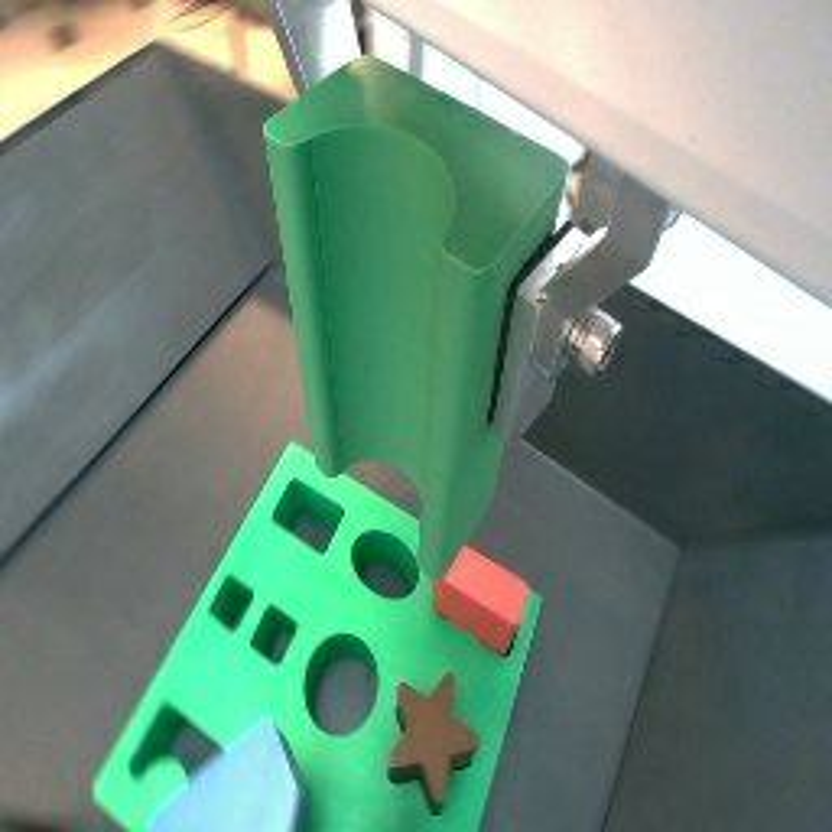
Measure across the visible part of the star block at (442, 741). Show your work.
Real span ≈ 4.3 cm
Endpoints: (402, 737), (476, 746)
Span in pixels = √((476 - 402)² + (746 - 737)²) = 75 px
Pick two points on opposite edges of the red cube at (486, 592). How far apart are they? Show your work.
Real span ≈ 5.0 cm
Endpoints: (464, 629), (502, 568)
Span in pixels = √((502 - 464)² + (629 - 568)²) = 72 px
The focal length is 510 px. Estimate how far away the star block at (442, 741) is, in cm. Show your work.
Distance = focal length × real span / span in pixels = 510 × 4.3 / 75 = 29.2 cm
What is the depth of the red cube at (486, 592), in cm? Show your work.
Distance = focal length × real span / span in pixels = 510 × 5.0 / 72 = 35.4 cm
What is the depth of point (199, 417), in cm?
51.2
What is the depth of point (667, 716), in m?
0.37
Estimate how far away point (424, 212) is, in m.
0.12
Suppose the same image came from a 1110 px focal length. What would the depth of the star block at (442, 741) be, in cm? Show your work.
Distance = focal length × real span / span in pixels = 1110 × 4.3 / 75 = 63.6 cm
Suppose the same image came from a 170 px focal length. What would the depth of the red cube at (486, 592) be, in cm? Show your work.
Distance = focal length × real span / span in pixels = 170 × 5.0 / 72 = 11.8 cm
